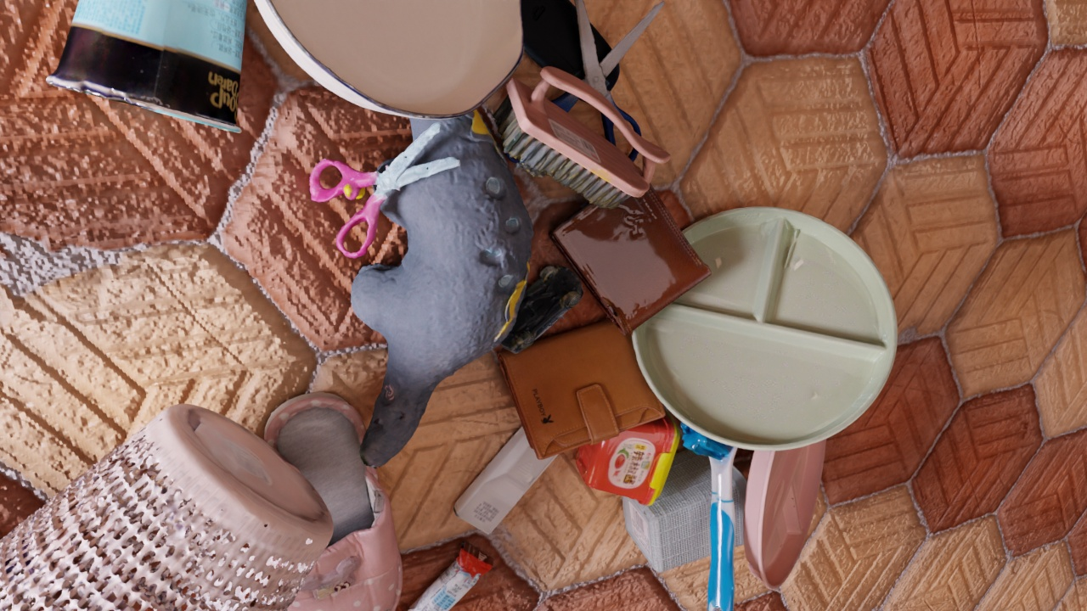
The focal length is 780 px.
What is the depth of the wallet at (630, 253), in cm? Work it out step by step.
Opposite edges: (587, 205), (662, 309)
Real span across the view: about 11.4 cm
Span in the image = sqrt((662 - 587)^2 + (309 - 205)^2) = 128 px
Depth = focal length * real span / span in the image = 780 * 11.4 / 128 = 69.5 cm
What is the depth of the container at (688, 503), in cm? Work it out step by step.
Opposite edges: (623, 510), (744, 510)
Real span across the view: about 12.8 cm
Span in the image = 744 - 623 = 121 px
Depth = focal length * real span / span in the image = 780 * 12.8 / 121 = 82.5 cm
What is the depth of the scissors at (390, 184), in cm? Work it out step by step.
Opposite edges: (318, 202), (452, 157)
Real span across the view: about 10.2 cm
Span in the image = sqrt((452 - 318)^2 + (202 - 157)^2) = 141 px
Depth = focal length * real span / span in the image = 780 * 10.2 / 141 = 56.4 cm
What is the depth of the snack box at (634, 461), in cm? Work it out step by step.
Opposite edges: (574, 457), (674, 457)
Real span across the view: about 9.9 cm
Span in the image = 674 - 574 = 100 px
Depth = focal length * real span / span in the image = 780 * 9.9 / 100 = 77.2 cm
